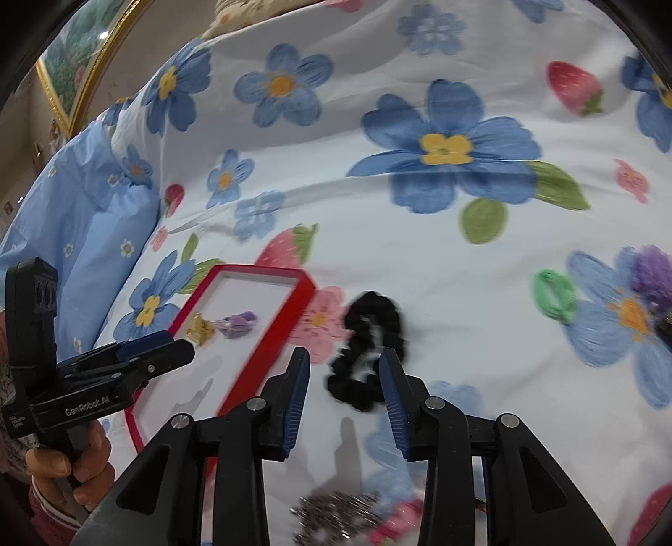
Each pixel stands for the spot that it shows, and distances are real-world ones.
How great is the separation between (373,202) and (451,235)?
4.53 inches

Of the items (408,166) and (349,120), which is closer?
(408,166)

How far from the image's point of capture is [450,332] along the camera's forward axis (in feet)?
0.602

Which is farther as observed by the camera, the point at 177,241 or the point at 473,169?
the point at 177,241

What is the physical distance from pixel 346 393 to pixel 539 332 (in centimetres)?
15.5

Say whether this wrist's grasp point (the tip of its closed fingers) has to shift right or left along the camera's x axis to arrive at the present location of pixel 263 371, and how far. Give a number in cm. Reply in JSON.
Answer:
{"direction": "left", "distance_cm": 7.2}

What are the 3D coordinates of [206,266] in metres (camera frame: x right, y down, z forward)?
(-0.238, -0.039, 0.413)

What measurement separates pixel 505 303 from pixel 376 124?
1.101 feet

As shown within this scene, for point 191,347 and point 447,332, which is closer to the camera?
point 191,347

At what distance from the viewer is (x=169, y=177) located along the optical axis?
0.540m

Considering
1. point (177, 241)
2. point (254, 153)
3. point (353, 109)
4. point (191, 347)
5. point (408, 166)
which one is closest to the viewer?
point (191, 347)

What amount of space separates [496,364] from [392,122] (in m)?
0.371

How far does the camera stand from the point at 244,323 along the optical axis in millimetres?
270

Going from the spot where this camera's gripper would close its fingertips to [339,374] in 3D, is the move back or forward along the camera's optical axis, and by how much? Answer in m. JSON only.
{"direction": "forward", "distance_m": 0.057}

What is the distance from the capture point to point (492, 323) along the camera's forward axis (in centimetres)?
17.2

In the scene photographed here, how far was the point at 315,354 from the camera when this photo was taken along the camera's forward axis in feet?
0.737

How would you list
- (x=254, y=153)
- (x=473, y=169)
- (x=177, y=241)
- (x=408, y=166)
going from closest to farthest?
1. (x=473, y=169)
2. (x=408, y=166)
3. (x=254, y=153)
4. (x=177, y=241)

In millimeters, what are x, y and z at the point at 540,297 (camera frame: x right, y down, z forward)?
(162, 7, 165)

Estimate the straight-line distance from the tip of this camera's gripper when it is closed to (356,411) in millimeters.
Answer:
75

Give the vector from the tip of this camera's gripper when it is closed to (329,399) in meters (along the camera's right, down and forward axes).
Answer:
(-0.010, 0.052, 0.063)

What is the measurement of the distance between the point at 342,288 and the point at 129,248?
0.669 m

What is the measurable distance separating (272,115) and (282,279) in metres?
0.315

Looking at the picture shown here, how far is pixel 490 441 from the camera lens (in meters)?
0.061

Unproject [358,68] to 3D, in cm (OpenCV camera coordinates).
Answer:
(2.8, -35.5, 30.6)

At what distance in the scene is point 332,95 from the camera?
34.1cm

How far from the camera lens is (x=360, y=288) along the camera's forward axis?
0.246 m

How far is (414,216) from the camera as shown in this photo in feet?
0.881
